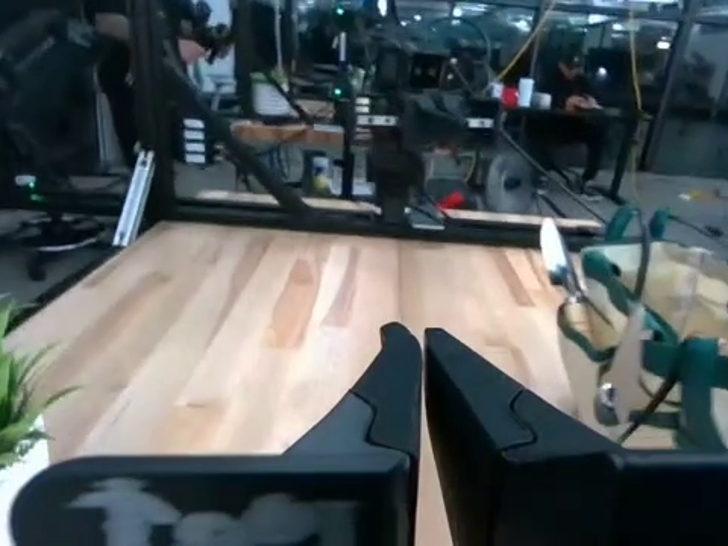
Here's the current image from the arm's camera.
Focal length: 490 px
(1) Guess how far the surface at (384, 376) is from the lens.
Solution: 3.2 in.
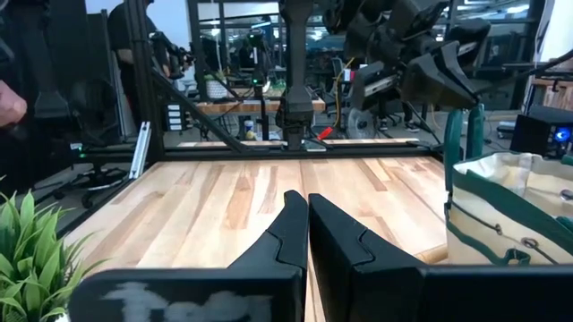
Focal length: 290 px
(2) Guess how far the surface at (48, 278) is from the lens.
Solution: 8.1 in.
